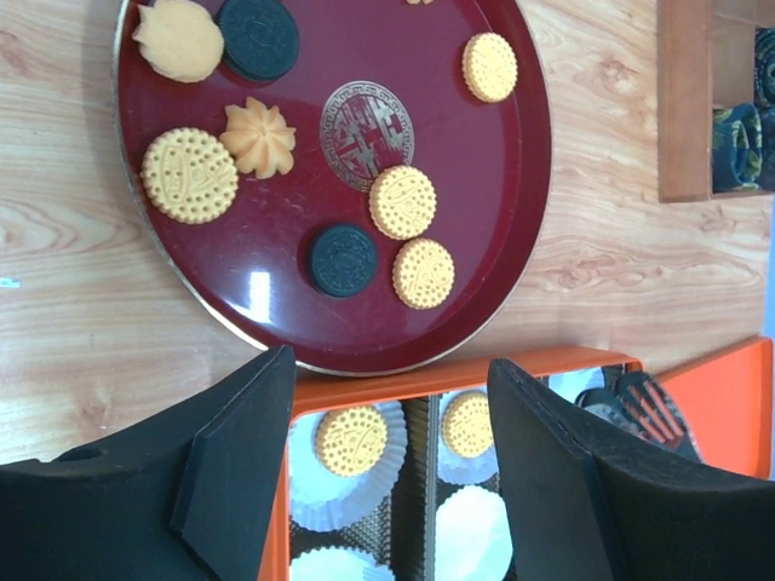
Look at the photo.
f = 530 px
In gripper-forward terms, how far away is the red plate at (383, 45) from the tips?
0.260 m
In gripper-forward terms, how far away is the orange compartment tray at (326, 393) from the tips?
0.063 m
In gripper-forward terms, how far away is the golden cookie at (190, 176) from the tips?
0.137 m
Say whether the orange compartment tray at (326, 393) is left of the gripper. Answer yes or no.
yes
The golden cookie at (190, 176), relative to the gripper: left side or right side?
left
